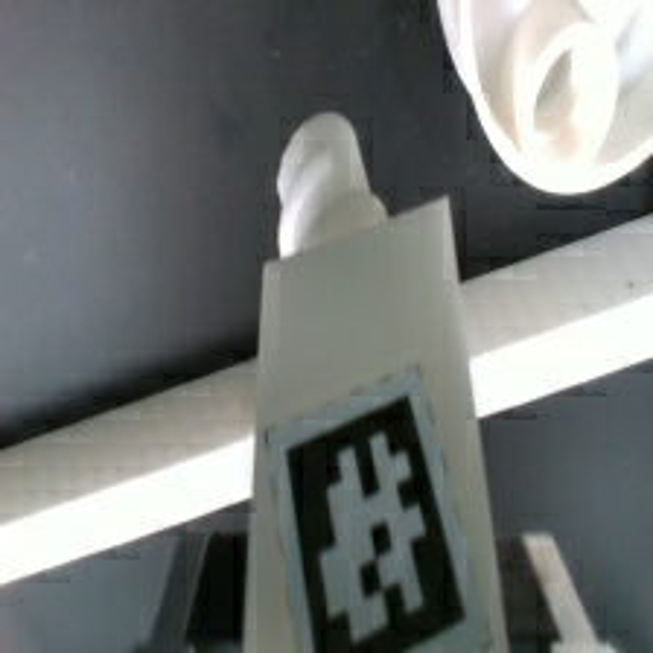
Tell me the distance between point <51, 249> and point <488, 164>. In millimeters, please. Answer in a sentence. In the real scene, point <51, 249> and point <488, 164> are separated by 183 mm, point to point.
What's the distance from my viewpoint to point <65, 53>? In millimeters, please. Answer in a sentence. The z-distance from the camera to point <65, 53> is 166 mm.
Need depth of point <228, 278> from the camera. In millimeters, please. Answer in a sentence. Point <228, 278> is at a depth of 203 mm.
Compute the norm of the vector from point <228, 278> to point <27, 459>. In millimeters, please. Answer in a sentence. The segment joining point <228, 278> and point <27, 459> has a length of 105 mm.
What distance separates point <429, 141> from point <199, 342>? In millimeters, please. Answer in a sentence. The distance separating point <429, 141> and point <199, 342> is roughly 114 mm.
